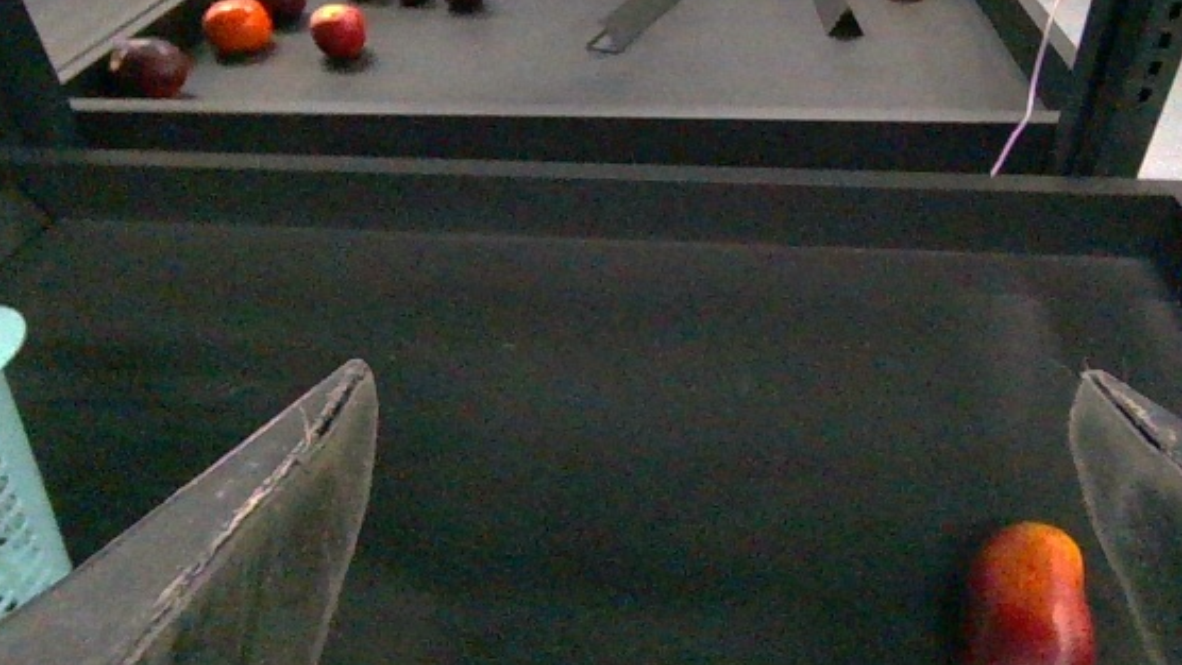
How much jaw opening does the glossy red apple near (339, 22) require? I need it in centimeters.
7.1 centimeters
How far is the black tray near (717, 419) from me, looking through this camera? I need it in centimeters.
62.3 centimeters
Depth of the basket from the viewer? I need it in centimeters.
43.1 centimeters
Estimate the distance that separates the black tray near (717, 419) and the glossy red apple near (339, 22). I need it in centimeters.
79.0 centimeters
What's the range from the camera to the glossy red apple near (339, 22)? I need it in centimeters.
112.0 centimeters
